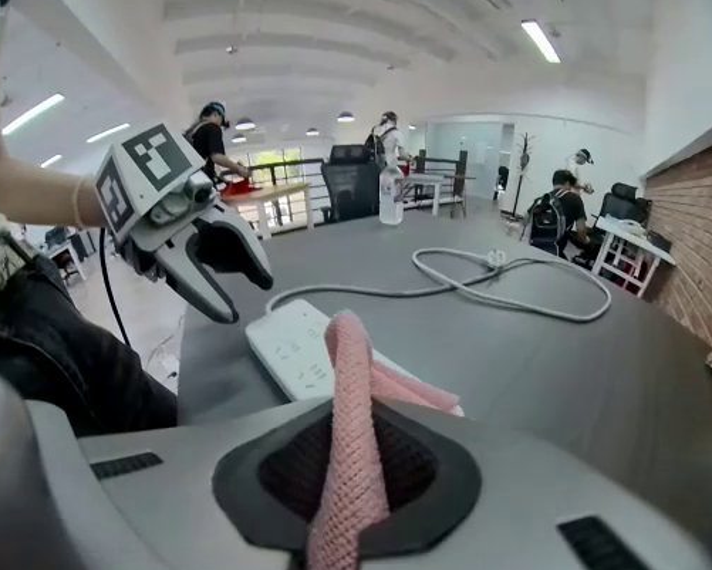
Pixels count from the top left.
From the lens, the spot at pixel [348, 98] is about 4063 mm away.
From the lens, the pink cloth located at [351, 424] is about 74 mm away.
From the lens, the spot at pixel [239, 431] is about 56 mm away.
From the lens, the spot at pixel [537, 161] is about 3186 mm away.
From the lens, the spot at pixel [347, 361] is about 98 mm away.
